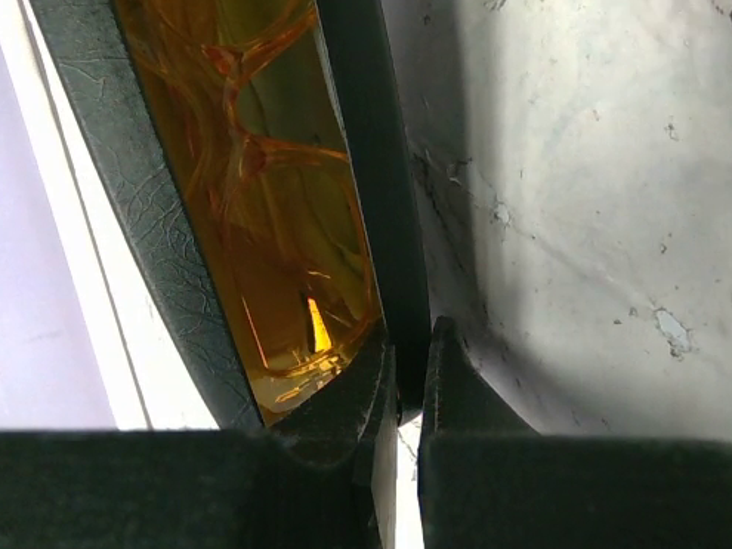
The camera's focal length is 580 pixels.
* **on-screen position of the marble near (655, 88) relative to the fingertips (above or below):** above
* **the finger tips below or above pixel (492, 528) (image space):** above
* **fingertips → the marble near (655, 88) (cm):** 8.3
